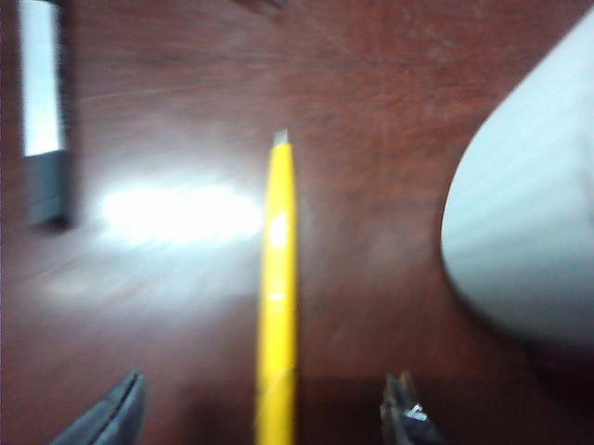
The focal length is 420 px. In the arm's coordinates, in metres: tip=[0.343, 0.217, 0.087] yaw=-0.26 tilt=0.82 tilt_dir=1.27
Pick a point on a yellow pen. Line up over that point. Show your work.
Yellow pen: pixel (277, 288)
Spot straight below the gripper: (267, 374)
Error right in the picture ~ 0.002 m
Error up in the picture ~ 0.024 m
Picture right, in the arm's axes = (cos(yaw), sin(yaw)) = (cos(-0.26), sin(-0.26)) = (0.966, -0.257)
Picture up, in the arm's axes = (-sin(yaw), cos(yaw)) = (0.257, 0.966)
Move = error right * picture right + error up * picture up = 0.002 * (0.966, -0.257) + 0.024 * (0.257, 0.966) = (0.008, 0.023) m
New position = tip + move = (0.343, 0.217) + (0.008, 0.023) = (0.351, 0.240) m
Length of the move = sqrt(0.008**2 + 0.023**2) = 0.024 m
Already lined up (within 0.02 m)? 0.024 >= 0.02, so no
